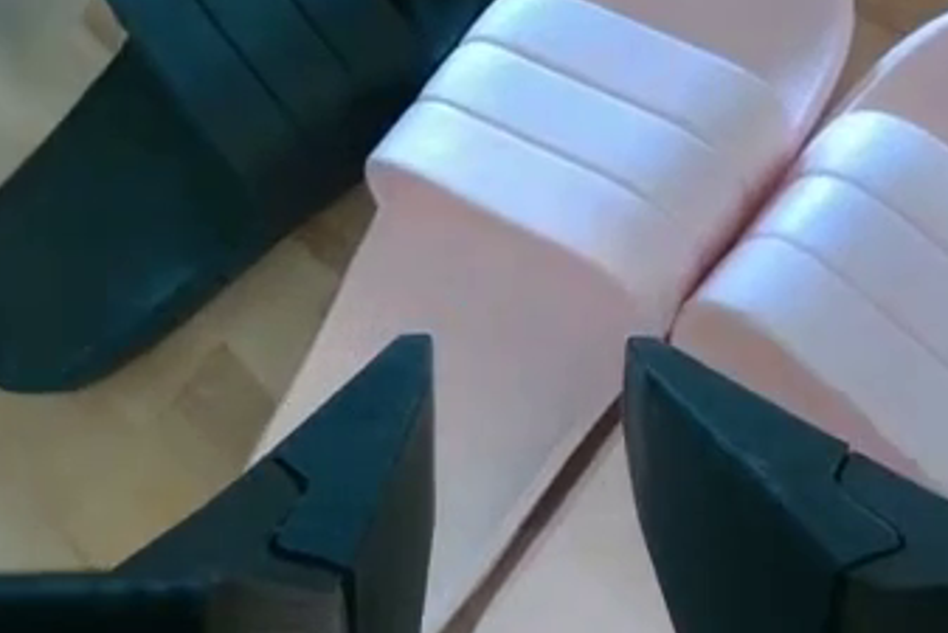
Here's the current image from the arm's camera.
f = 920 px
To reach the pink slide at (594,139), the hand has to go right.
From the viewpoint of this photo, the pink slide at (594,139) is 0.24 metres away.
